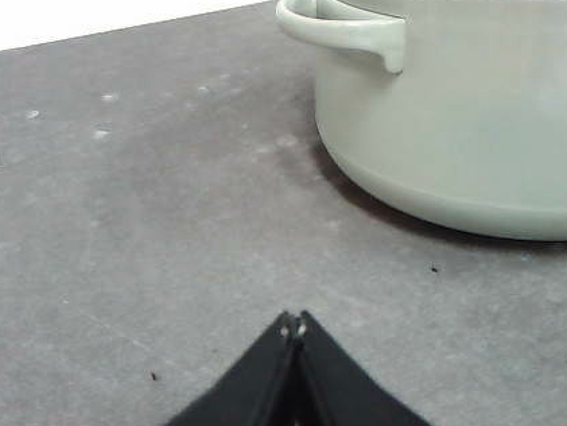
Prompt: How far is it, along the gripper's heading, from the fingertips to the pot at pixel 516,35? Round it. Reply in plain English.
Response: Moving straight along its axis, the tool tip reaches the level of the pot at pixel 516,35 after 14 centimetres.

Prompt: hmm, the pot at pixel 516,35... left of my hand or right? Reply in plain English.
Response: Relative to the gripper, the pot at pixel 516,35 is on the right.

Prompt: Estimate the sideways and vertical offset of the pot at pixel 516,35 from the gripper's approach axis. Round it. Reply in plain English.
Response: To line the gripper up with the pot at pixel 516,35 in its own frame, it should move 9 centimetres to the right and 5 centimetres up.

